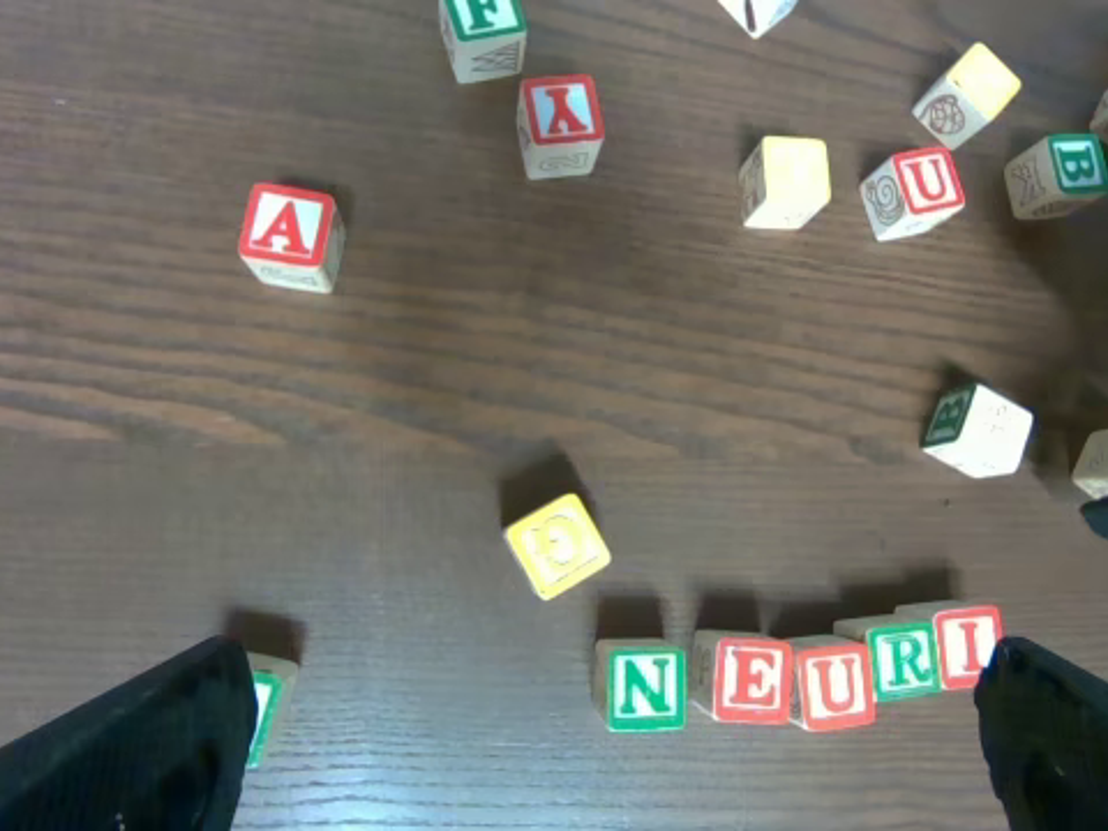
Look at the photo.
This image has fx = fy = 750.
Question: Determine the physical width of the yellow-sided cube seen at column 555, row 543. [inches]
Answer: about 1.2 inches

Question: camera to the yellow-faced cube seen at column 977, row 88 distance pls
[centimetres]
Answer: about 34.7 centimetres

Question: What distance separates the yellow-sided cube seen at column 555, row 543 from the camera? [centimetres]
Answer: about 27.8 centimetres

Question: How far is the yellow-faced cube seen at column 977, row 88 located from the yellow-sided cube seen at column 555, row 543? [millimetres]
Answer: about 286 millimetres

